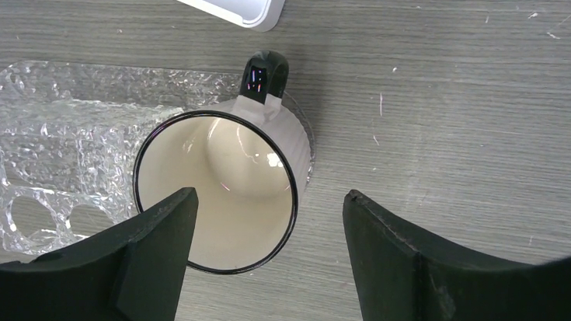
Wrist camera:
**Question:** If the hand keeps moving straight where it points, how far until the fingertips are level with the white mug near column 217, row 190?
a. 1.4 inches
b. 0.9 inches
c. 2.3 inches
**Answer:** c

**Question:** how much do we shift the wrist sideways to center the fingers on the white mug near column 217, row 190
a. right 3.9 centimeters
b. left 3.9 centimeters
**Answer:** b

